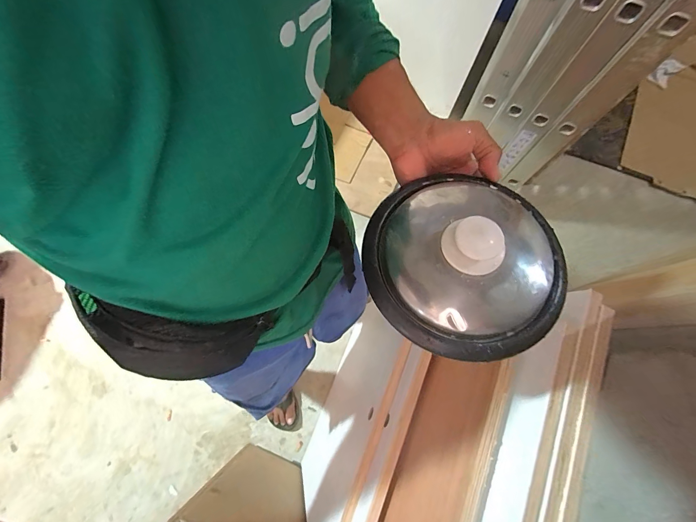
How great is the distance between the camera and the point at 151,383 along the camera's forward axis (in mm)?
1200

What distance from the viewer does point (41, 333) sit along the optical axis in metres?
1.257

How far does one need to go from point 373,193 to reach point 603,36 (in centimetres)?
84.6

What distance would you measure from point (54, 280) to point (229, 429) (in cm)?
93.0

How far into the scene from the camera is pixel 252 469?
0.952 meters

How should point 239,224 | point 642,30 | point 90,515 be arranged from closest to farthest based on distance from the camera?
point 239,224 → point 642,30 → point 90,515

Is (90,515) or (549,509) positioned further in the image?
(90,515)

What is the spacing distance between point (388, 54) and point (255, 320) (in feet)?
1.038

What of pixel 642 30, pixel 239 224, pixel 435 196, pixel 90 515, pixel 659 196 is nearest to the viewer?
pixel 239 224

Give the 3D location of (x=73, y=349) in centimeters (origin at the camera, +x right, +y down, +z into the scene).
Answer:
(-104.7, 33.8, 123.7)

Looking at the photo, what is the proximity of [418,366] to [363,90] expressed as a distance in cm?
49.0

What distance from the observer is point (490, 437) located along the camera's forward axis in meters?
0.422

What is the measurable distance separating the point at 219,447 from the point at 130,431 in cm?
33.6

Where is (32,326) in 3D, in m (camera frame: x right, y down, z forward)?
(-1.226, 0.255, 1.260)

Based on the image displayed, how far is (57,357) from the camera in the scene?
4.012 feet

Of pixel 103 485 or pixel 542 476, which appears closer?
pixel 542 476

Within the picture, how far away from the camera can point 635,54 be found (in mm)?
626

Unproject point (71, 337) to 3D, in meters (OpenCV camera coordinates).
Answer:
(-1.071, 0.298, 1.257)

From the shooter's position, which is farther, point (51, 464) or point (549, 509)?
point (51, 464)

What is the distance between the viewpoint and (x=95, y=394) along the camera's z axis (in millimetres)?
1191

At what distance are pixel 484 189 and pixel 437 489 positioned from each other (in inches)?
16.51

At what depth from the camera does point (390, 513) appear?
0.541m

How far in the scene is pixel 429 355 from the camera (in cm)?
61.2
